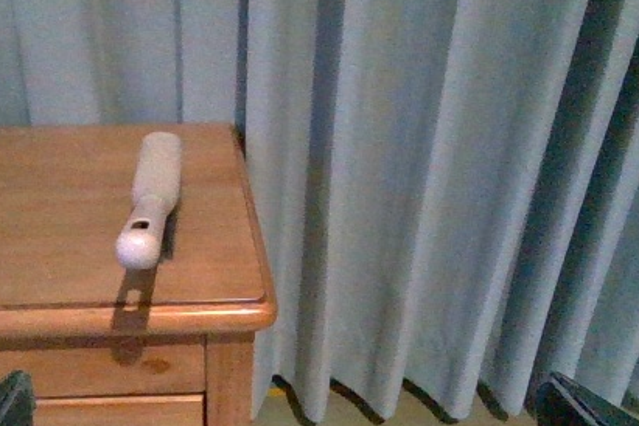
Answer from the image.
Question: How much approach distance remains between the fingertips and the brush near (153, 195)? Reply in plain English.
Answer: 13.0 inches along the approach axis.

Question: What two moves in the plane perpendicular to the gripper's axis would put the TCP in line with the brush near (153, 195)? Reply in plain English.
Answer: Go 2.5 inches left and 4.5 inches down.

